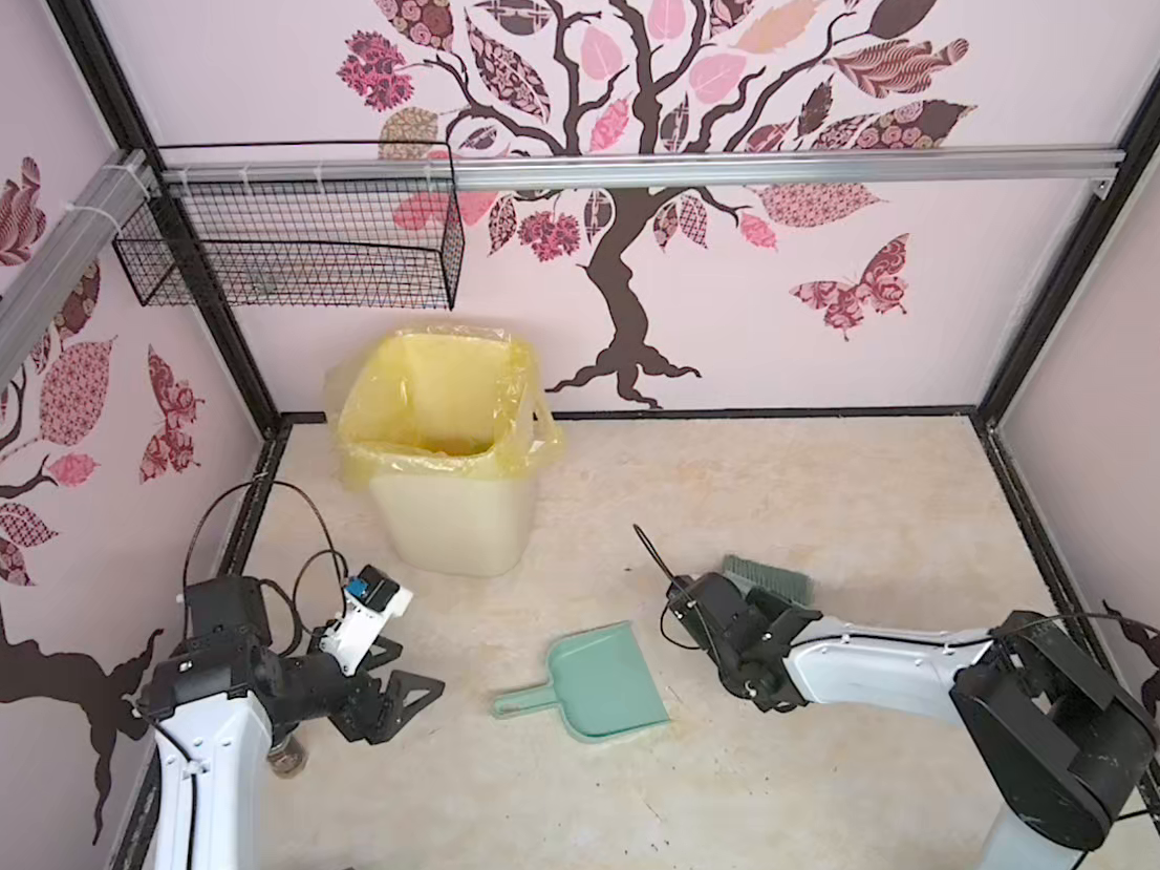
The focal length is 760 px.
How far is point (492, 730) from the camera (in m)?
0.910
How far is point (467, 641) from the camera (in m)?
0.983
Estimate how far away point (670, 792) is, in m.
0.867
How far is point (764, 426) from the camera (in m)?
1.227
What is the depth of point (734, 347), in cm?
119.5
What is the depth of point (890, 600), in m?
1.018
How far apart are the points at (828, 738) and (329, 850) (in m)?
0.577
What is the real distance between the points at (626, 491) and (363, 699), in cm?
55.9
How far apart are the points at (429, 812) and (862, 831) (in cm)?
48.2
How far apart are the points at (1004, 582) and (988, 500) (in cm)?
14.6
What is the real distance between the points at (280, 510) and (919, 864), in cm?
94.3
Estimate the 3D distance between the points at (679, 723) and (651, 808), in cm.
10.4
